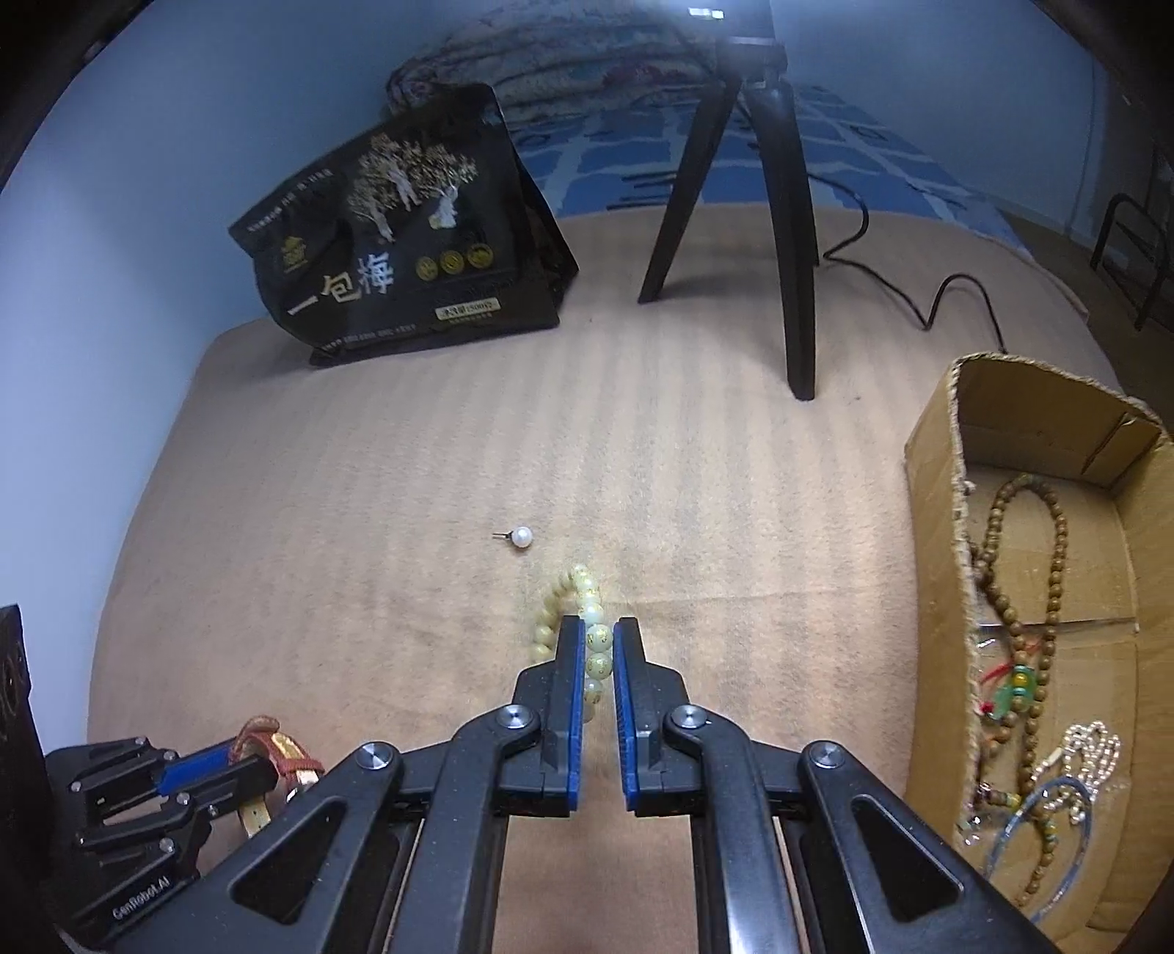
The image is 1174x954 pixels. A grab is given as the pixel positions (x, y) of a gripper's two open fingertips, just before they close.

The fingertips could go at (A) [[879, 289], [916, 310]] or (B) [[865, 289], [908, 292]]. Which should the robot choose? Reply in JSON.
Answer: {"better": "B", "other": "slips"}

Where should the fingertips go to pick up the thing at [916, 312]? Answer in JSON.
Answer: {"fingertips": [[870, 302], [916, 291]]}

